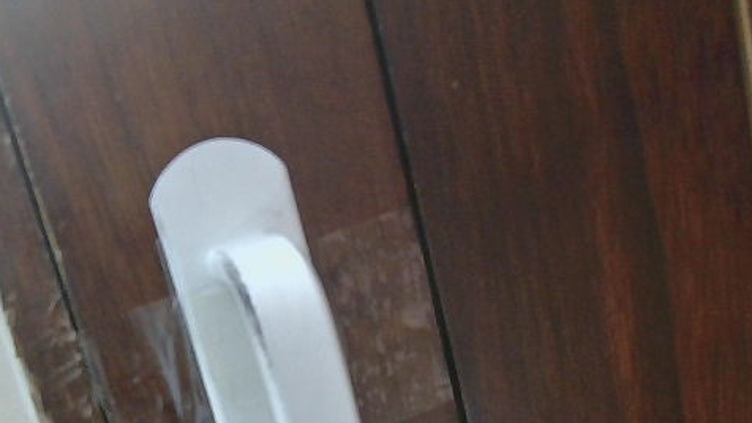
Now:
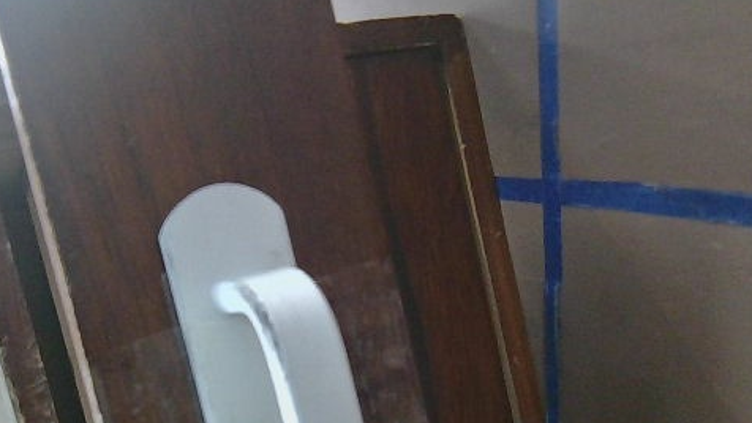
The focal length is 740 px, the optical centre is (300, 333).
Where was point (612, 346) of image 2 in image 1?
out of view
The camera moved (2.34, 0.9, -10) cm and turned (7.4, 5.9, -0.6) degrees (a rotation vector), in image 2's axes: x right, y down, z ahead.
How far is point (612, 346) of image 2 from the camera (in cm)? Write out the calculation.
Same point in image 1: out of view, so can't triangulate
Estimated depth ≈ 27.7 cm
